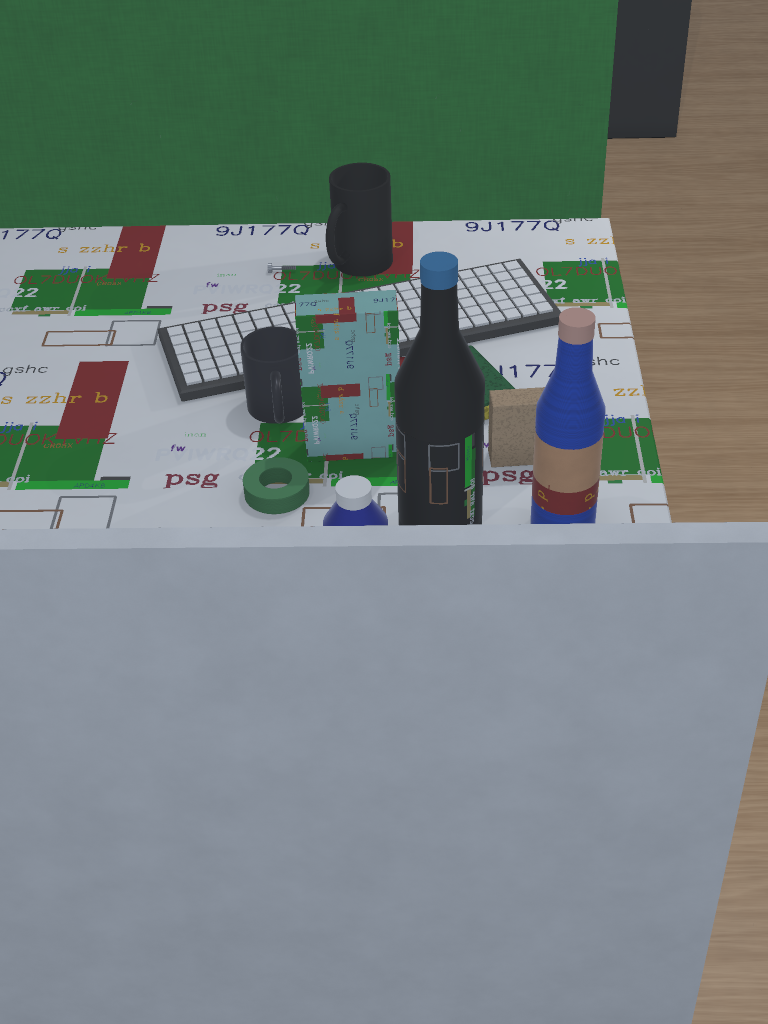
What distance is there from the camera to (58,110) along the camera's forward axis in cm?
182.6

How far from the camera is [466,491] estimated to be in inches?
47.77

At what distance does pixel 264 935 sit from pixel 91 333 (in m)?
0.71

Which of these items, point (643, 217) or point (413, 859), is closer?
point (413, 859)

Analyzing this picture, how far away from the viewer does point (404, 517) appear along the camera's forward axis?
1.25m

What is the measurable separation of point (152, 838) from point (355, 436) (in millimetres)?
449

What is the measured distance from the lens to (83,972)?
4.122 feet

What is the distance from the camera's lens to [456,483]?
1.20 metres

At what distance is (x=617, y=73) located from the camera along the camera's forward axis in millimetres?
3348

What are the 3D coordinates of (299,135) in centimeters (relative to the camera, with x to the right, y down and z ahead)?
(-11.1, -49.5, 184.3)

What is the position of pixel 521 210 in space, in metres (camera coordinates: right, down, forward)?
(0.187, -0.410, 1.908)

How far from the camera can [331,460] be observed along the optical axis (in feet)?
4.58

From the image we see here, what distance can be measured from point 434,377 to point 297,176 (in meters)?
0.83

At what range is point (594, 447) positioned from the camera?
1221 millimetres

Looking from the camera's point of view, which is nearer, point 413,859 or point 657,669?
point 657,669

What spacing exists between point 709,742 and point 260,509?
500 millimetres

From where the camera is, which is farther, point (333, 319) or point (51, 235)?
point (51, 235)

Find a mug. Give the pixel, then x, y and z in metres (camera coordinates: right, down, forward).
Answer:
(360, 219), at (-0.027, -0.335, 1.608)

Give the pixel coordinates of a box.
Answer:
[512, 426]
